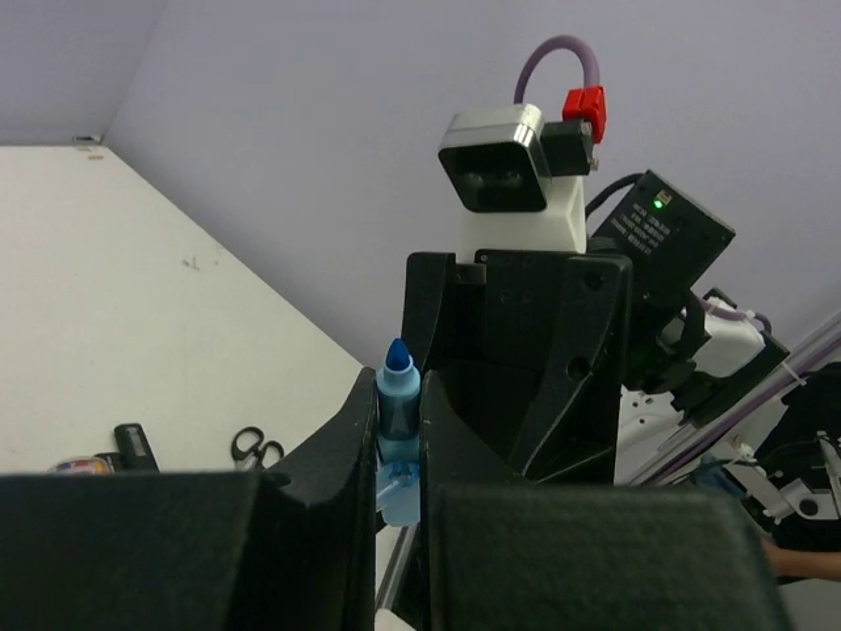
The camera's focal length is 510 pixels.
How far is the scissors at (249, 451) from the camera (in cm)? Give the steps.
Real size ≈ 4.4 cm
Opposite edges: (234, 461), (267, 440)
Size in pixels = sqrt((267 - 234)^2 + (461 - 440)^2) = 39 px
Distance from the camera = focal length * real size / size in pixels = 510 * 4.4 / 39 = 57.5 cm
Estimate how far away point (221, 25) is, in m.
0.756
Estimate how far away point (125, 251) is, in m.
0.658
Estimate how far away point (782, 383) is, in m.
0.702
